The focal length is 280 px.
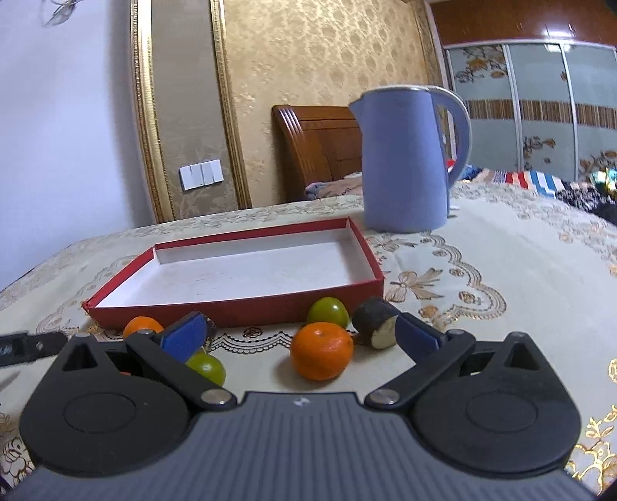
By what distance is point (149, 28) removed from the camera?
76.2cm

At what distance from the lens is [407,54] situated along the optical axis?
203.9 cm

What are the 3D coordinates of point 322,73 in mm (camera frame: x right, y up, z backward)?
(126, 988, -1461)

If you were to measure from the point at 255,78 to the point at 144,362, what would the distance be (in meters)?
1.401

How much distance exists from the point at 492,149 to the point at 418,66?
4.800 feet

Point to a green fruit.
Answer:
(327, 312)

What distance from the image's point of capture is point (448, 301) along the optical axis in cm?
24.3

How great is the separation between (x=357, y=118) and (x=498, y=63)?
3469 mm

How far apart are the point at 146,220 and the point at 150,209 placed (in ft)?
0.246

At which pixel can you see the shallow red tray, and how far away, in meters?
(240,308), 0.246 meters

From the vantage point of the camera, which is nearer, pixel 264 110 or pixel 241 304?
pixel 241 304

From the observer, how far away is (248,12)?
1.074 metres

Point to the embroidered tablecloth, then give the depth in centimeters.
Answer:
[501,246], 32.7 centimeters

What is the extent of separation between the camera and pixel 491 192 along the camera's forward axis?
1.940ft

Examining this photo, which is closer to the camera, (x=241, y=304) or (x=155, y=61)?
(x=241, y=304)

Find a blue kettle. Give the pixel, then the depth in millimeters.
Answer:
[404,158], 405 millimeters

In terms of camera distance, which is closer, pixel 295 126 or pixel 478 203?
pixel 478 203

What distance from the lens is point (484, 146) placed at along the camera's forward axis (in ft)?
9.425

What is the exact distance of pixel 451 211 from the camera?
1.620 ft

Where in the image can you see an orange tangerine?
(322, 356)

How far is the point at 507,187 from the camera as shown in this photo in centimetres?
62.3

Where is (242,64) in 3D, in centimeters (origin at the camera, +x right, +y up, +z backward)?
(-26.9, 83.5, -113.6)
